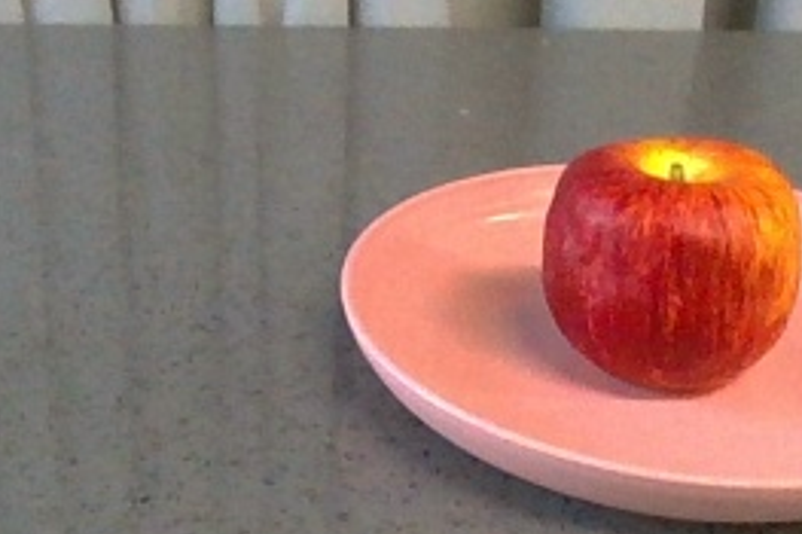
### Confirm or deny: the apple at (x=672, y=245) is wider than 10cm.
No.

